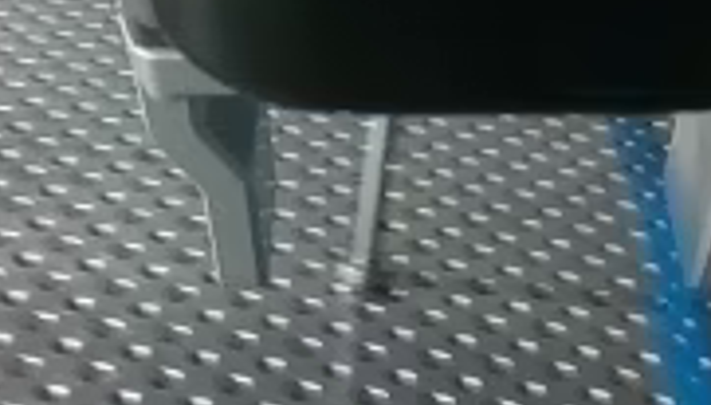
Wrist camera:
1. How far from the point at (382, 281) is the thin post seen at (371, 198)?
around 3.4 centimetres
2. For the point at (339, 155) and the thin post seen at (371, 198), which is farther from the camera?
the point at (339, 155)
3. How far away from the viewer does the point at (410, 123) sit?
around 49.0 centimetres
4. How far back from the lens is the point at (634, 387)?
around 36.7 centimetres
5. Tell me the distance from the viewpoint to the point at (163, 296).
around 37.6 centimetres
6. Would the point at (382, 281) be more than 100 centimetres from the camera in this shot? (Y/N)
N
